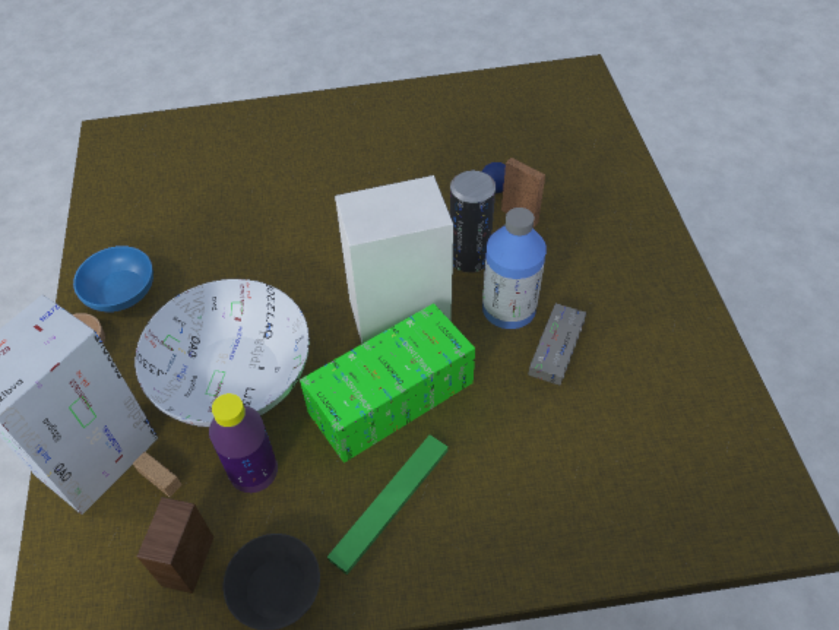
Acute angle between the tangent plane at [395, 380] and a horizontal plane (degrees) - 0 deg
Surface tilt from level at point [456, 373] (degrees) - 90 deg
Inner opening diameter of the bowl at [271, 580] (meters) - 0.091 metres
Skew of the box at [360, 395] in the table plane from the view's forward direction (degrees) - 56 deg
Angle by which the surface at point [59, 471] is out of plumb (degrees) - 0 deg
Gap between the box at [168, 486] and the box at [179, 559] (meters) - 0.043 metres
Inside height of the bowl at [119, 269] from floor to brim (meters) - 0.027 metres
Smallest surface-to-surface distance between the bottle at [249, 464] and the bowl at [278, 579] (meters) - 0.064 metres
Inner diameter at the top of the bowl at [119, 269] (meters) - 0.095 metres
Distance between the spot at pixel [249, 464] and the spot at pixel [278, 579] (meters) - 0.118 metres
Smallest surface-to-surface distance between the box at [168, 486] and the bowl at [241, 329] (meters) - 0.048 metres
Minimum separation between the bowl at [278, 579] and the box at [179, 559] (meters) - 0.035 metres
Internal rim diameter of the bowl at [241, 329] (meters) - 0.195 metres
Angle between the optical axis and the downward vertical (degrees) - 37 deg
